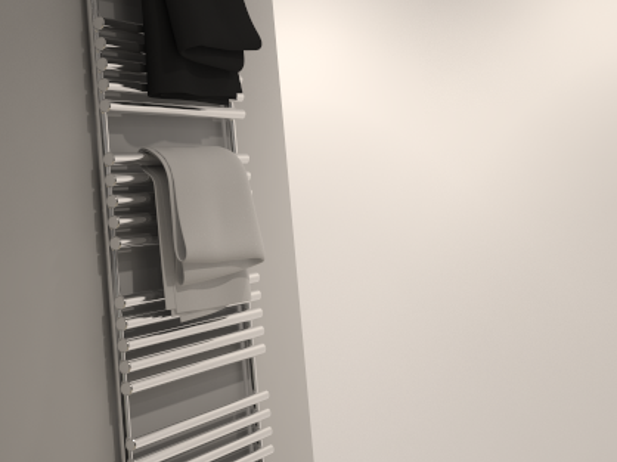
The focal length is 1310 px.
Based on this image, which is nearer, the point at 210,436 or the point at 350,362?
the point at 210,436

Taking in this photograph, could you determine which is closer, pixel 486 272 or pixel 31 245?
pixel 31 245

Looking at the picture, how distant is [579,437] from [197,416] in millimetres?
1882

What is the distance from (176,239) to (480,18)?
2.01 meters

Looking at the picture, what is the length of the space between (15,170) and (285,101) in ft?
7.63

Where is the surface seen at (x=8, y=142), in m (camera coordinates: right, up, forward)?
(-0.45, 0.14, 2.03)

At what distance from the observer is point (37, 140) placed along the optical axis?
2098 millimetres

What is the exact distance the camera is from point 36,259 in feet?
6.82

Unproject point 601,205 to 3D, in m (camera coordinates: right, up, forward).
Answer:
(0.88, 0.07, 3.89)

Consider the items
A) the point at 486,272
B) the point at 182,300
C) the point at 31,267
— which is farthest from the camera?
the point at 486,272

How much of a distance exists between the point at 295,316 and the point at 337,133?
1473 mm

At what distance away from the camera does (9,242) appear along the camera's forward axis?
202 cm

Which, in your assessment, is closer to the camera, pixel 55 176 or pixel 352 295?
pixel 55 176

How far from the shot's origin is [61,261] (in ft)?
7.00

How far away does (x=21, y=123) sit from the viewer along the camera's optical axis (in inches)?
81.3

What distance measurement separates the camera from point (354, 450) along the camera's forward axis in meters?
4.27

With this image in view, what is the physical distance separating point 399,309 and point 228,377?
65.4 inches

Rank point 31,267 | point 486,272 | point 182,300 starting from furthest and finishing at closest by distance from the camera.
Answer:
point 486,272
point 182,300
point 31,267

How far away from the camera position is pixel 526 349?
4012mm

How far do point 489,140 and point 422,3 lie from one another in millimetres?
491

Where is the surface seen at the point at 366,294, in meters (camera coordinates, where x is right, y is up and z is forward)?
(0.19, -0.20, 4.23)

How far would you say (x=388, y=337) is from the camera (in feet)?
13.8

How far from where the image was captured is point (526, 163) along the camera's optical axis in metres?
3.98
